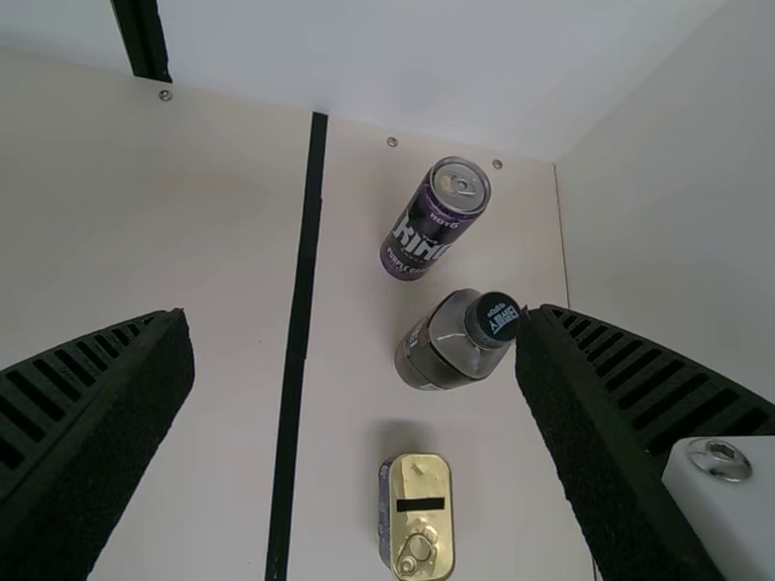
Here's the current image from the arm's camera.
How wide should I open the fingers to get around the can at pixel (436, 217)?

About 5.3 cm.

